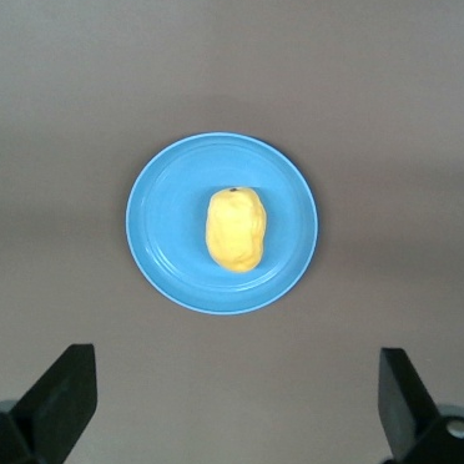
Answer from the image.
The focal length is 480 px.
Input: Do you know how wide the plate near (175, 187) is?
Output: About 19.9 centimeters.
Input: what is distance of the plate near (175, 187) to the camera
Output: About 50.7 centimeters.
